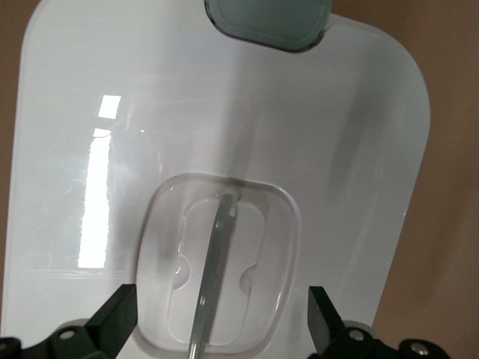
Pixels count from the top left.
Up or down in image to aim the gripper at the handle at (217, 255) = up
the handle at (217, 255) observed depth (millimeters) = 187
